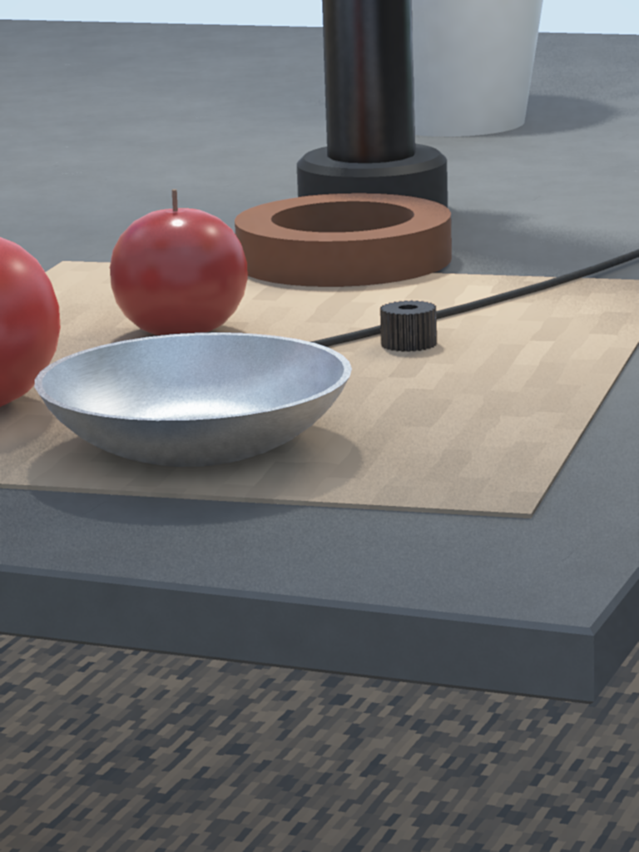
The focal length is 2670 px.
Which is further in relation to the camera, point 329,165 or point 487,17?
point 487,17

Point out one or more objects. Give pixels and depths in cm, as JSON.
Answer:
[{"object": "gear", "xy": [408, 325], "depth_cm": 123.6}, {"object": "bowl", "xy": [194, 391], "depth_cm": 115.3}]

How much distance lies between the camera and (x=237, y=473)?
1.07m

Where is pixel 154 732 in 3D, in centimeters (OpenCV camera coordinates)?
(-16.0, 29.8, 259.2)

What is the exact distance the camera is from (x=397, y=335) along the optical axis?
1239 millimetres

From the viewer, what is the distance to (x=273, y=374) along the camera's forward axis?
1148 mm

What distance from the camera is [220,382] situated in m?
1.16

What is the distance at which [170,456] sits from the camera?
1.06 meters

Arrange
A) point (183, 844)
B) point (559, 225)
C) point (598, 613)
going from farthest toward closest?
point (183, 844) > point (559, 225) > point (598, 613)

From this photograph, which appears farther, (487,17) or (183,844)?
(183,844)

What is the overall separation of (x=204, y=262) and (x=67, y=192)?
39.4 cm

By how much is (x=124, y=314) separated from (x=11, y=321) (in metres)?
0.14

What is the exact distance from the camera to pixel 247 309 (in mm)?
1327

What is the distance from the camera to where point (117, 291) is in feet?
4.14

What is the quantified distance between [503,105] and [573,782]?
2.913 feet

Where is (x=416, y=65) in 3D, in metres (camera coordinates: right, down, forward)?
(0.063, -0.234, 1.734)

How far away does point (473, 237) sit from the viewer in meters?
1.47

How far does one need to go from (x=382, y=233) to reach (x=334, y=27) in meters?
0.17
